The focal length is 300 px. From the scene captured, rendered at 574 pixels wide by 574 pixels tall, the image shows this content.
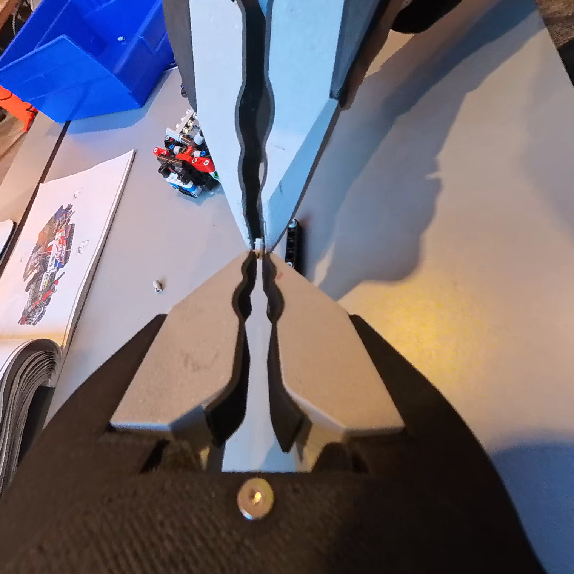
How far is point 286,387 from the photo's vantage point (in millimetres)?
73

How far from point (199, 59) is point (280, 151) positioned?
0.174 feet

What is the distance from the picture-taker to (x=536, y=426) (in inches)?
5.07

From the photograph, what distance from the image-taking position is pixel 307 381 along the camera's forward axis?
0.075 m

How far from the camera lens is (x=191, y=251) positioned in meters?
0.244

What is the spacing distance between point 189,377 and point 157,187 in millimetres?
282

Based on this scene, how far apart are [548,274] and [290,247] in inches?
4.95

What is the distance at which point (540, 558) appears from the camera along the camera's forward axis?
11.5 cm

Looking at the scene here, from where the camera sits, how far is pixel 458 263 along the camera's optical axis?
0.534 feet

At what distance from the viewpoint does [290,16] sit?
0.104 m

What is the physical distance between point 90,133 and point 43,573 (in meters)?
0.543

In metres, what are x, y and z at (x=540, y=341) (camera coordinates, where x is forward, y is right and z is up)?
(0.139, 0.105, -0.023)

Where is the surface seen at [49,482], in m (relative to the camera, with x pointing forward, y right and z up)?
(0.051, -0.044, -0.036)

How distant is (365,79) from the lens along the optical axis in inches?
9.36

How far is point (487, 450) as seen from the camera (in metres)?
0.131

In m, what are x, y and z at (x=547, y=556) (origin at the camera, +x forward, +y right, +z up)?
(0.115, 0.088, -0.093)

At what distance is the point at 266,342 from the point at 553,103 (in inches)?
7.95
